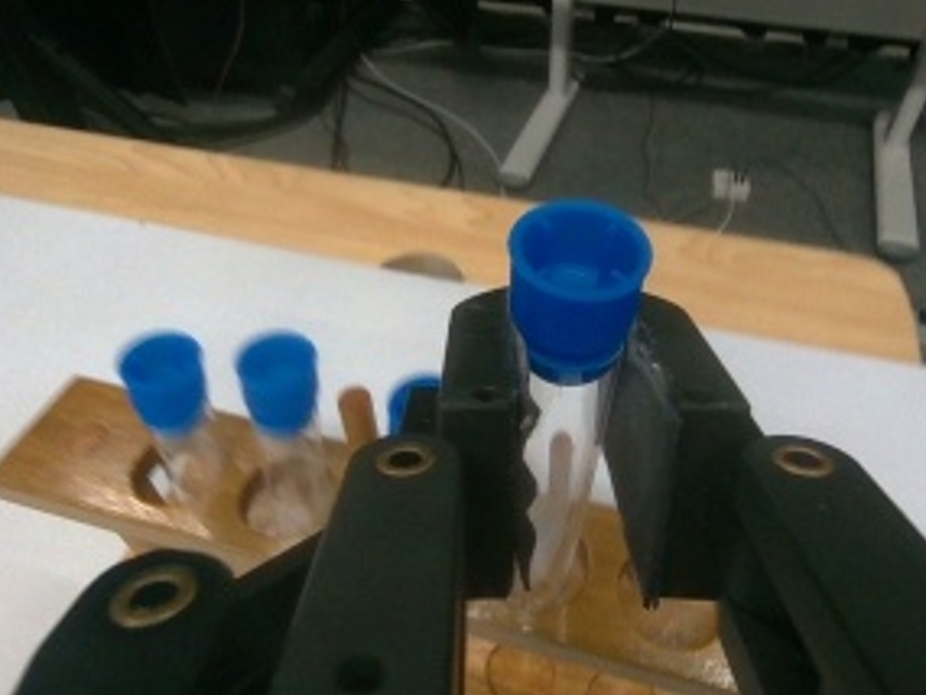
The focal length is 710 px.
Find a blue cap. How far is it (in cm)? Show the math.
Pixel: (576, 241)
Opposite edges: (581, 202), (581, 381)
Apparent size = 381 - 202 = 179 px
True size ~ 2.0 cm
Depth = focal length * true size / apparent size = 710 * 2.0 / 179 = 7.9 cm
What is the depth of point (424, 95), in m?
1.802
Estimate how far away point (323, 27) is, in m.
1.751
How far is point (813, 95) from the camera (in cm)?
175.1
